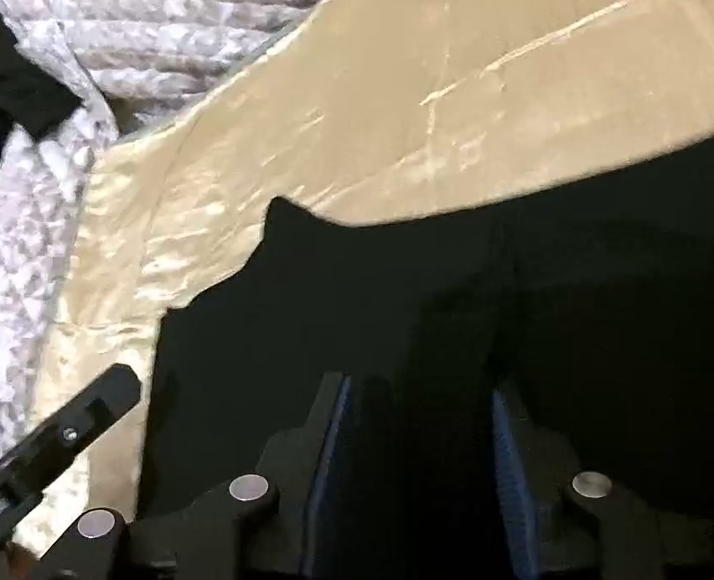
What is the Euclidean distance between pixel (276, 339) and pixel (405, 33)?
A) 17.5 cm B) 28.5 cm
A
What depth does the camera see pixel (413, 296) at?
A) 15.3 cm B) 8.7 cm
A
Could you estimate how far pixel (648, 264) is from the camera?
A) 44.9 cm B) 5.0 cm C) 21.5 cm D) 10.3 cm
D
